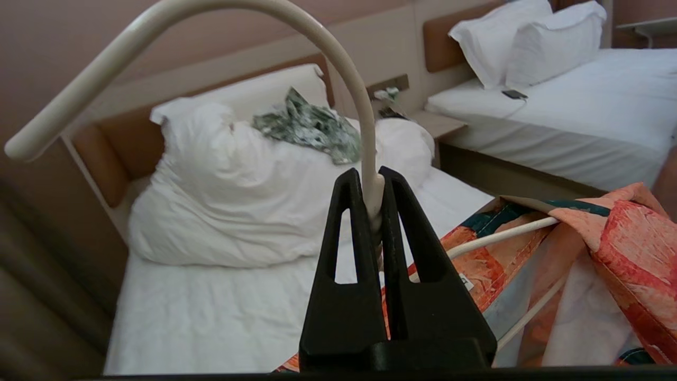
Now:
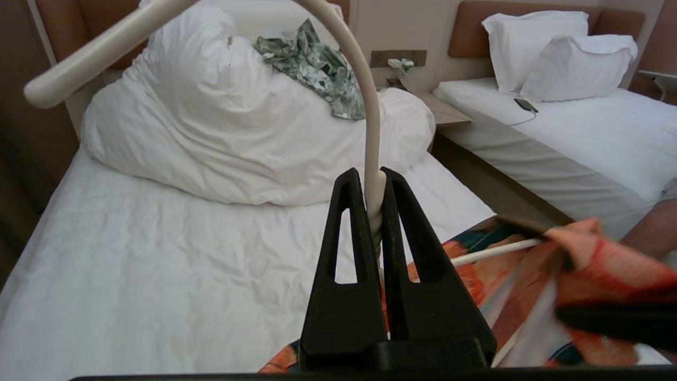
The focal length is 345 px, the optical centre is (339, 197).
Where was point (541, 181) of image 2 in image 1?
[551, 161]
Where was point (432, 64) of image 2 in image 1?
[416, 84]
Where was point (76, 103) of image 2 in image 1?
[119, 216]
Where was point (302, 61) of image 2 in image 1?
[296, 125]
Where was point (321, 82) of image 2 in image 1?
[317, 138]
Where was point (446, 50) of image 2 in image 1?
[424, 68]
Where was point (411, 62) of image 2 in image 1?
[396, 89]
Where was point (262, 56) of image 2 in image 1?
[261, 132]
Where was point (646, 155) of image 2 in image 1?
[645, 106]
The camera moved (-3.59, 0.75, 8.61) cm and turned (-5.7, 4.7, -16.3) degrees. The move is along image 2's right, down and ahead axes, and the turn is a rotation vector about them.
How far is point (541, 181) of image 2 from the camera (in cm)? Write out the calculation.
Same point in image 1: (551, 161)
Lens distortion: small
With the camera's turn undone = (551, 161) rotated by (5.7, -4.7, 16.3) degrees = (522, 184)
Parallax in x = 522 − 541 = -19 px
Pixels from centre = 522 − 339 = 183 px
Depth = (focal length × move right − pixels from centre × move ahead) / parallax = (345 × (-3.59) − 183 × 8.61) / (-19) = (-1238.55 − 1575.63) / (-19) = -2814.18 / (-19) = 148.1 cm
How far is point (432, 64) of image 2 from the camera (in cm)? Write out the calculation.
Same point in image 1: (416, 84)
Lens distortion: small
With the camera's turn undone = (416, 84) rotated by (5.7, -4.7, 16.3) degrees = (423, 71)
Parallax in x = 423 − 432 = -9 px, too small to triangulate
Depth ≈ 197.5 cm
